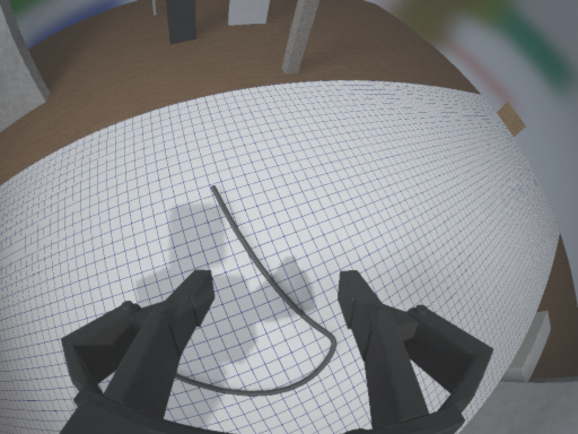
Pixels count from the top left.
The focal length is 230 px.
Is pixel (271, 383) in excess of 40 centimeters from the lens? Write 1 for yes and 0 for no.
0
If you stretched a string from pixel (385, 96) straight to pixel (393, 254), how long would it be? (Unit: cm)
About 27.9 centimeters
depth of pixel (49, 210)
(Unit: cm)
About 16.7 centimeters
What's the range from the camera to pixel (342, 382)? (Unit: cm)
About 17.2 centimeters
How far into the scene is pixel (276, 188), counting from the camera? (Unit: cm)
About 23.2 centimeters
